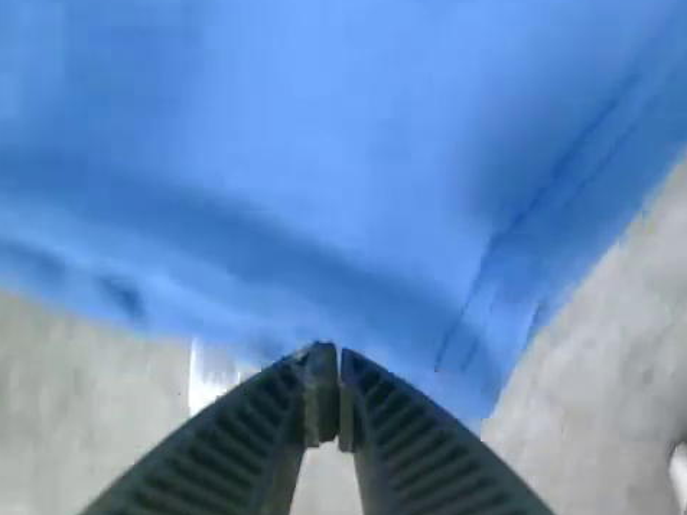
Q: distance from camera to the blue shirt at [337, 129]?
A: 0.180 m.
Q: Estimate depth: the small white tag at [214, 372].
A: 0.221 m.
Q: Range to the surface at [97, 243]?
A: 0.195 m.
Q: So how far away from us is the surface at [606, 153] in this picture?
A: 0.179 m.
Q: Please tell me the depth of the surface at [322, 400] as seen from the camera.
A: 0.121 m.
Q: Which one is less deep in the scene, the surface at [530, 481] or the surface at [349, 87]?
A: The surface at [349, 87].
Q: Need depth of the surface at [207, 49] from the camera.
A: 0.174 m.
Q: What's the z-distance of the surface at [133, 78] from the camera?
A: 0.180 m.
